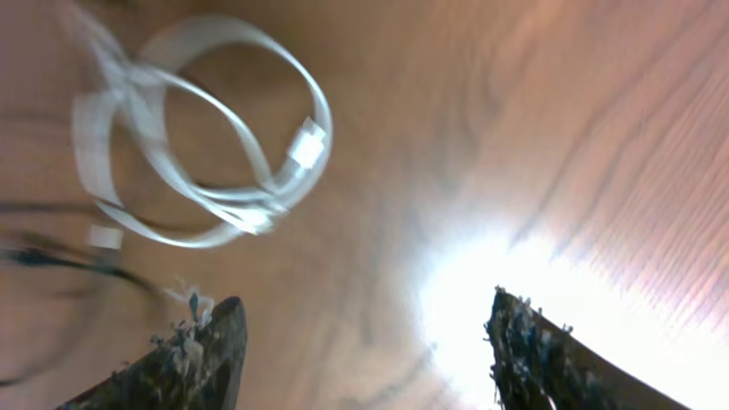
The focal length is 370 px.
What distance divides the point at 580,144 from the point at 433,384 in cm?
17.9

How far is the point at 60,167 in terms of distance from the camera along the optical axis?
0.21 meters

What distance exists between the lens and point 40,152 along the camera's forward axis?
0.690 ft

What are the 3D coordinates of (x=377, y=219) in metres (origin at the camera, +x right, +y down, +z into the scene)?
(0.010, 0.010, 0.222)

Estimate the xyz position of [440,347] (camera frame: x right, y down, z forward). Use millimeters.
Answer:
(52, 95, 241)

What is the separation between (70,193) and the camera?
216mm

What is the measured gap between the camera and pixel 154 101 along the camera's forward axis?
206 millimetres

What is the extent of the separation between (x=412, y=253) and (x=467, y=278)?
1.53 inches

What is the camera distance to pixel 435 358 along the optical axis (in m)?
0.24

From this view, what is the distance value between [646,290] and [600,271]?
3.5 centimetres

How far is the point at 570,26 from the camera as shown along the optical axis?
0.663 feet

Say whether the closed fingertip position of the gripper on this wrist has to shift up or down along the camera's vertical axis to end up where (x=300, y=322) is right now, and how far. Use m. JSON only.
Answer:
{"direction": "down", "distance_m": 0.041}

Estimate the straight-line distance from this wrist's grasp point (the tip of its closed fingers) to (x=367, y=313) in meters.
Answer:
0.14

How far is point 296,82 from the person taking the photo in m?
0.20

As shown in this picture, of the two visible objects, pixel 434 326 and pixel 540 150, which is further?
pixel 434 326

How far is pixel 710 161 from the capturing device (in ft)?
0.72

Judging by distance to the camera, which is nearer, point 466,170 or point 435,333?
point 466,170

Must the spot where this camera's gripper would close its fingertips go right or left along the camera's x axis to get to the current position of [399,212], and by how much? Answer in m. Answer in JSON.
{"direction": "right", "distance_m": 0.023}

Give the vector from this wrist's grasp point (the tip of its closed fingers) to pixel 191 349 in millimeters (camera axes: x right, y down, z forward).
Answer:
(-35, -5, -19)

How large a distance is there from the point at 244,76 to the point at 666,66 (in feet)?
0.78

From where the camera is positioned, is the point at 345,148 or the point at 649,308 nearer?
the point at 345,148

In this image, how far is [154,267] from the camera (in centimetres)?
22.6

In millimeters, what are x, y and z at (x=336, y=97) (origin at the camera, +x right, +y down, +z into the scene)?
(-14, -59, 207)

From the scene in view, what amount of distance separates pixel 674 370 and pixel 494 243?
0.16m

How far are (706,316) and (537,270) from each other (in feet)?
0.40
